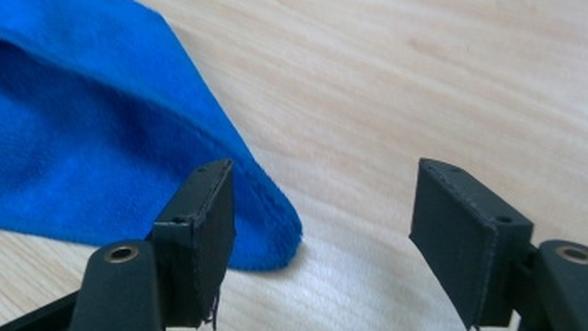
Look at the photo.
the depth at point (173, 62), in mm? 172 millimetres
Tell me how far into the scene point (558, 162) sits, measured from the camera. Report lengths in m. 0.147 metres
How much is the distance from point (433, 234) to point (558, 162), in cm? 9.5 centimetres
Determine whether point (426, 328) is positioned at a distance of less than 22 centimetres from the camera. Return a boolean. true
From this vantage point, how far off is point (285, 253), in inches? 5.2 inches
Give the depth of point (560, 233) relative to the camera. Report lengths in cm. 13.2 centimetres
